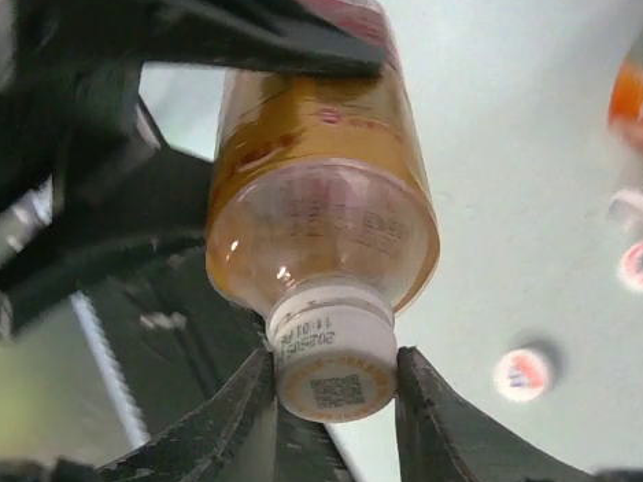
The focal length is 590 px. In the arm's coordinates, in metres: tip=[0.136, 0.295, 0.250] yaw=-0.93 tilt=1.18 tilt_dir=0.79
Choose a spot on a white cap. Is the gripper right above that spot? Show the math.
White cap: at (335, 361)
Where the gripper would land: (336, 361)
Offset right in the picture ≈ 0.007 m
Offset up in the picture ≈ -0.004 m
Picture right, in the arm's axes = (cos(yaw), sin(yaw)) = (cos(-0.93), sin(-0.93)) = (0.598, -0.802)
Picture up, in the arm's axes = (-sin(yaw), cos(yaw)) = (0.802, 0.598)
Move = offset right × picture right + offset up × picture up = 0.007 × (0.598, -0.802) + (-0.004) × (0.802, 0.598) = (0.001, -0.008) m
Target = tip + move = (0.136, 0.295) + (0.001, -0.008) = (0.137, 0.287) m
Distance to move = √(0.001² + (-0.008)²) = 0.008 m
Lined up (within 0.02 m)? 0.008 < 0.02, so yes
